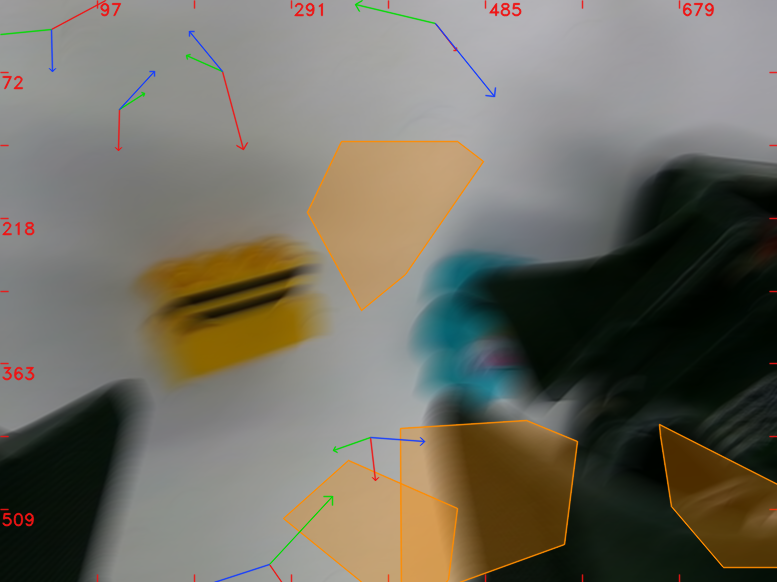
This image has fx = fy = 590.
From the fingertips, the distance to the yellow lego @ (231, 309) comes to 9.3 centimeters.
